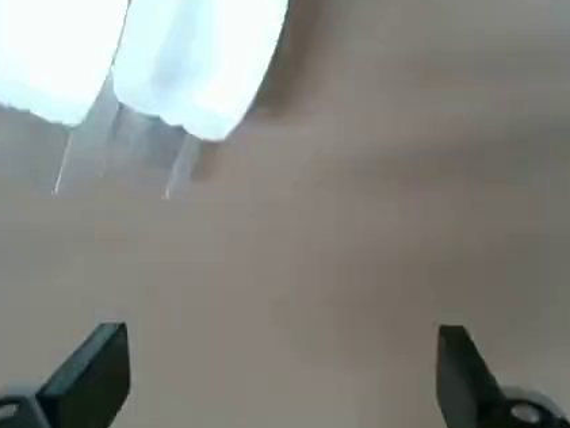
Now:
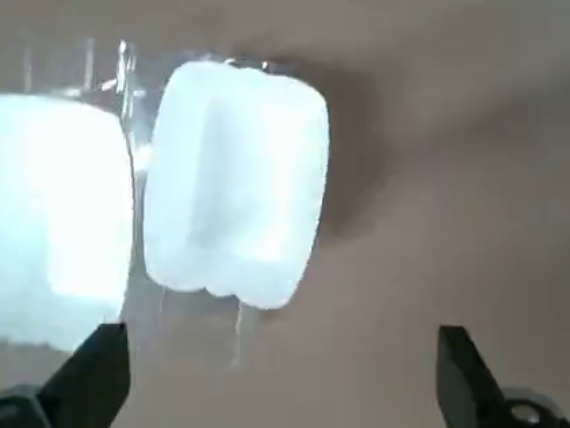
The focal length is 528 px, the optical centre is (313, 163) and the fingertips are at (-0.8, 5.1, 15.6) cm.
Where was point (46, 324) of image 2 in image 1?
[28, 100]
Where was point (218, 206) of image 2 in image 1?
[178, 57]
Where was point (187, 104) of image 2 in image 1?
out of view
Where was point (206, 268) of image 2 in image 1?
[161, 102]
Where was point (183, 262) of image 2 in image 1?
[144, 91]
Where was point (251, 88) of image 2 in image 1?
out of view
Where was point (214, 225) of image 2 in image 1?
[172, 72]
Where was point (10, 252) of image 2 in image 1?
[8, 38]
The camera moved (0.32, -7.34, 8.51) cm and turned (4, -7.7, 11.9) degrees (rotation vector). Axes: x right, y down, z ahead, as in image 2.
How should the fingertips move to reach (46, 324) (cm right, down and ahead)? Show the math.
Match in image 1: (28, 100)
Lens distortion: small
Without the rotation = (28, 100) rotated by (-4, 7.7, -11.9) degrees = (111, 189)
Disparity in y = 189 - 324 = -135 px
Pixels from centre = 189 - 163 = 26 px
Depth = (focal length * move down - pixels from centre * move ahead) / disparity = (528 * (-7.34) - 26 * 8.51) / (-135) = (-3875.52 - 221.26) / (-135) = -4096.78 / (-135) = 30.3 cm
Right of the camera ~ -15.5 cm
Down from the camera ~ 9.4 cm
From the fingertips = (right, down, depth) - fingertips = (-15.5, 9.4, 30.3) - (-0.8, 5.1, 15.6) = (-14.7, 4.3, 14.7) cm
Would closing now pinch that exact spot? no
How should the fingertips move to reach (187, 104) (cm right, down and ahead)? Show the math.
Match in image 1: out of view, so can't triangulate
Depth ~ 34.0 cm
Right of the camera = (x - centre x) * depth / focal length = (187 - 313) * 34.0 / 528 = -8.1 cm
Down from the camera = (y - centre y) * depth / focal length = (104 - 163) * 34.0 / 528 = -3.8 cm
From the fingertips = (right, down, depth) - fingertips = (-8.1, -3.8, 34.0) - (-0.8, 5.1, 15.6) = (-7.3, -8.9, 18.4) cm
Would closing now pinch that exact spot? no
